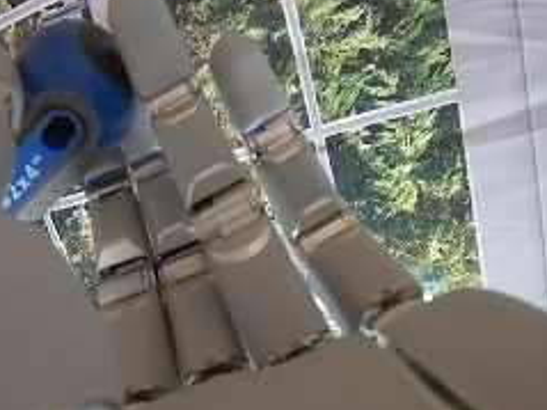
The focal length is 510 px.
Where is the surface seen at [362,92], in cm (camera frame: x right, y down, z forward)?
(7.3, -9.2, 50.6)

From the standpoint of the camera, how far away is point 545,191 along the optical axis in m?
0.513

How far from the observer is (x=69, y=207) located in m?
0.581

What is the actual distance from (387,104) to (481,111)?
0.242ft

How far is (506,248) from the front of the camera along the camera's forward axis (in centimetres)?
53.4

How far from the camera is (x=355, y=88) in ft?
1.658

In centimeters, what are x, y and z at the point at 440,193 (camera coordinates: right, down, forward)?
(14.5, -0.8, 52.5)

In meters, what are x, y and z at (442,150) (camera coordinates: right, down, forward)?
(0.142, -0.043, 0.513)

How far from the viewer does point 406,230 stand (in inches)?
21.33

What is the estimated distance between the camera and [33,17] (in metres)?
0.516

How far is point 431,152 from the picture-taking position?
51.5 cm

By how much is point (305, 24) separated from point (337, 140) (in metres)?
0.103

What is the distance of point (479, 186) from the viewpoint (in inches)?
20.44

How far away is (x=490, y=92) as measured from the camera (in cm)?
49.5
